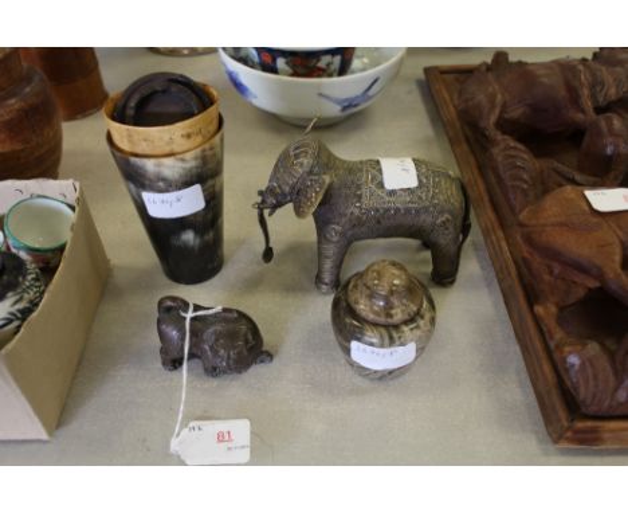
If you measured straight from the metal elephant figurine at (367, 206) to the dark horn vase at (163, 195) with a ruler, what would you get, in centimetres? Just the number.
13.4
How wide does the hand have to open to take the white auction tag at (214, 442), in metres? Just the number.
0.027
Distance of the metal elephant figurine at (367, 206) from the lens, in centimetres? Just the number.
55.7
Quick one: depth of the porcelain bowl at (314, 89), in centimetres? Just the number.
69.0
